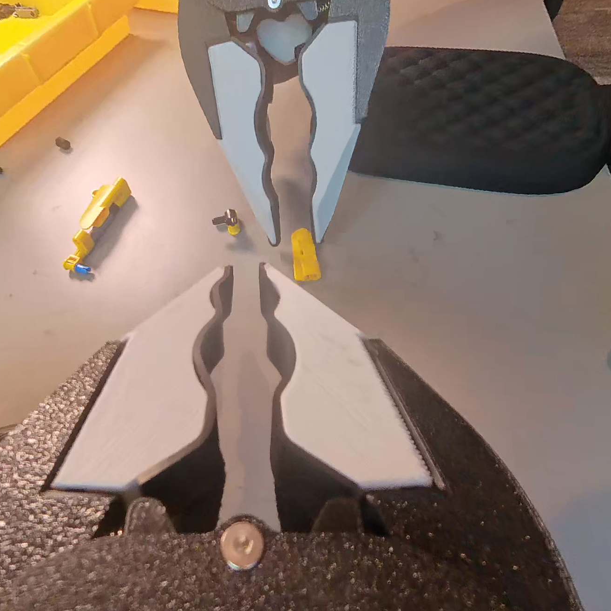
Question: Work out which of pixel column 480, row 37 and pixel column 443, row 292 is closer to the camera. Answer in a sentence.
Answer: Pixel column 443, row 292 is closest.

Question: Work out which of pixel column 466, row 51 and pixel column 214, row 262 is closer to the camera. Answer in a sentence.
Answer: Pixel column 214, row 262 is closest.

Question: Work out which of pixel column 494, row 231 and pixel column 208, row 496 is closer to the camera. Answer in a sentence.
Answer: Pixel column 208, row 496 is closest.

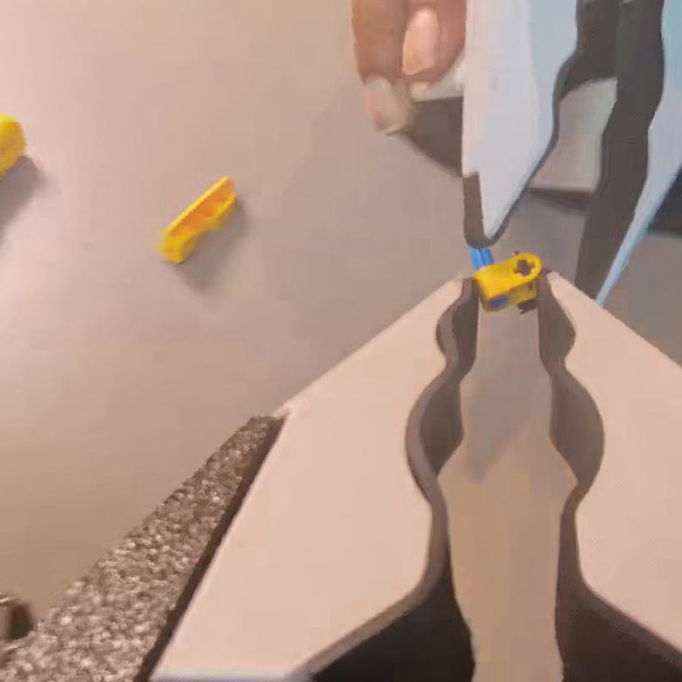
Question: Work out which of pixel column 467, row 158 and pixel column 513, row 476 is closer to the camera. Answer in a sentence.
Answer: Pixel column 467, row 158 is closest.

Question: Work out which of pixel column 426, row 504 and pixel column 142, row 500 is closer to the camera. Answer in a sentence.
Answer: Pixel column 426, row 504 is closest.

Question: Work out which of pixel column 196, row 514 and pixel column 658, row 286 is closer to the camera. Answer in a sentence.
Answer: Pixel column 196, row 514 is closest.

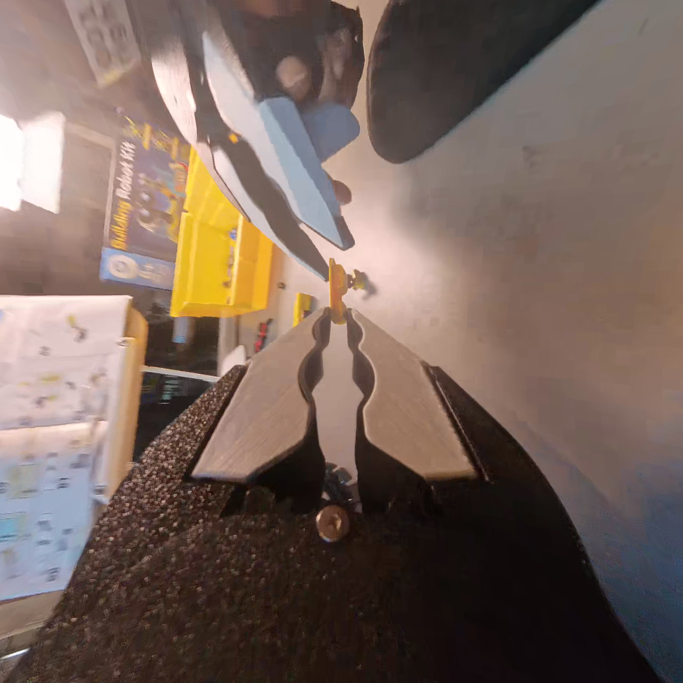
Question: Work out which of pixel column 563, row 175 and pixel column 456, row 404 is closer to the camera. Answer in a sentence.
Answer: Pixel column 456, row 404 is closest.

Question: Work out which of pixel column 102, row 377 and pixel column 249, row 183 is closer to the camera. Answer in a sentence.
Answer: Pixel column 249, row 183 is closest.

Question: Work out which of pixel column 664, row 535 and pixel column 19, row 96 is closer to the camera. Answer in a sentence.
Answer: Pixel column 664, row 535 is closest.

